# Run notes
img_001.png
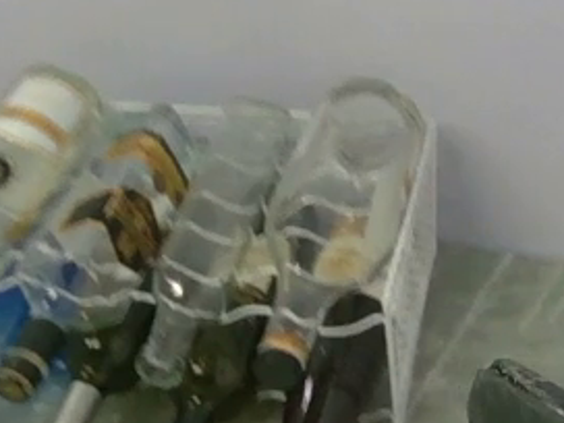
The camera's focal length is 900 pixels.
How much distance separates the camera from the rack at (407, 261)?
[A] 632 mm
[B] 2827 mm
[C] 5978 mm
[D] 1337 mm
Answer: A
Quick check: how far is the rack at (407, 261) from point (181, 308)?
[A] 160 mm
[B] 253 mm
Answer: A
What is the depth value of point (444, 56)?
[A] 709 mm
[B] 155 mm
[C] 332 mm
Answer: A
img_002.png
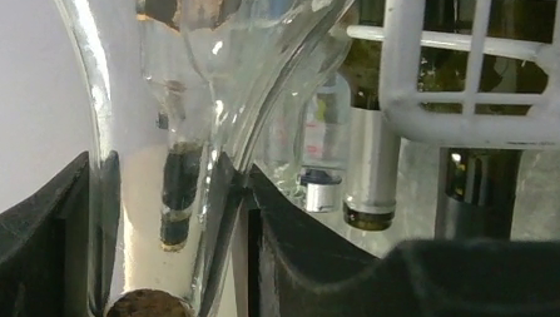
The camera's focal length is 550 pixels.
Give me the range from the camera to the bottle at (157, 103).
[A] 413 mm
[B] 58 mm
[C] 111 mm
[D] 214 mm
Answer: C
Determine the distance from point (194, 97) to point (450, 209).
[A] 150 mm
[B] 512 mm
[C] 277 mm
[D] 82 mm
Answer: A
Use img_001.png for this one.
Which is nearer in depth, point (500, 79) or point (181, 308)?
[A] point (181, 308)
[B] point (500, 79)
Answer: A
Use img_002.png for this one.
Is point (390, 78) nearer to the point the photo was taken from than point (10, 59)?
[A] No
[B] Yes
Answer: B
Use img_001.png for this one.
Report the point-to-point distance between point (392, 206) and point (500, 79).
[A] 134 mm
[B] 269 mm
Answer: A
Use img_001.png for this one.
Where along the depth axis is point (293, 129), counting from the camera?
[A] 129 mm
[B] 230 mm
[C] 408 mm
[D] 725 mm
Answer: D
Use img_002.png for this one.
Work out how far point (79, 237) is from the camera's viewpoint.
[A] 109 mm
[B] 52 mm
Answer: A
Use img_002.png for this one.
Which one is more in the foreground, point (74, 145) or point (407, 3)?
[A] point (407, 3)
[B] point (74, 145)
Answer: A
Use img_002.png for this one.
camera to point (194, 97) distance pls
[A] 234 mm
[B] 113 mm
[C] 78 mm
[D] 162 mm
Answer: B
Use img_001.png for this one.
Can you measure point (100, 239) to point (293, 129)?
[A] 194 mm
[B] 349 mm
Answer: A
